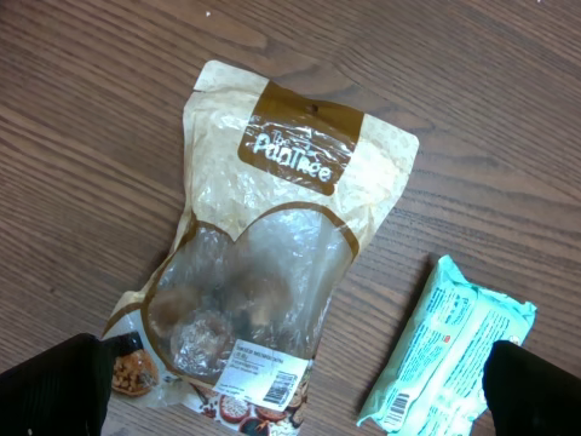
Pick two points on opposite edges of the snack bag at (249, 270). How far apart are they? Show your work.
True size ≈ 20.8 cm
Opposite edges: (199, 412), (311, 101)
Size in pixels = √((311 - 199)² + (412 - 101)²) = 331 px
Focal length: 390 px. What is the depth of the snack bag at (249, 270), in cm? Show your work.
Depth = focal length · true size / size in pixels = 390 · 20.8 / 331 = 24.5 cm
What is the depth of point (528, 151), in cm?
28.6
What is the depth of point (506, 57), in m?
0.28
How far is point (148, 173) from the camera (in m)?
0.27
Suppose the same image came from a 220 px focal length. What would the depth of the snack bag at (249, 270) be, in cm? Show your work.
Depth = focal length · true size / size in pixels = 220 · 20.8 / 331 = 13.8 cm
